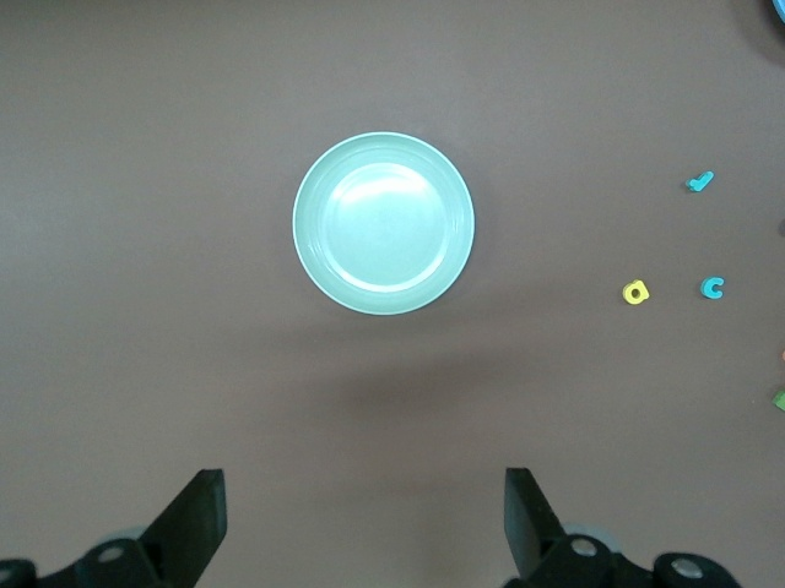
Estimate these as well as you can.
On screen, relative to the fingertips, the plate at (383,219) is higher.
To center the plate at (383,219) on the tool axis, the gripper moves 0.5 centimeters to the left and 11.8 centimeters up.
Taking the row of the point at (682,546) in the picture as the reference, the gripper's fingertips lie above it.
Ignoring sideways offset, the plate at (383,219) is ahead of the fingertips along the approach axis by 38.0 centimeters.
